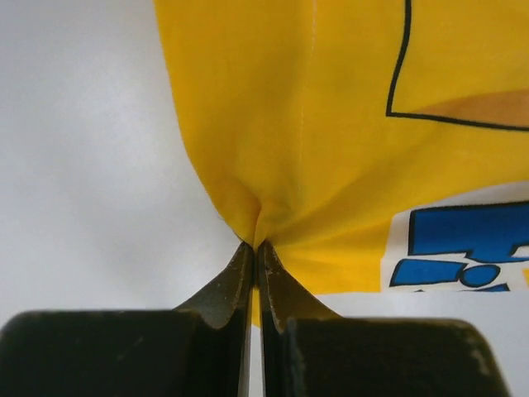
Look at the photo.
What is the separation between the fingertips and the yellow cloth at (x=331, y=123)? Reply in plain English. Answer: Measured at the fingertips, my distance to the yellow cloth at (x=331, y=123) is 2.5 inches.
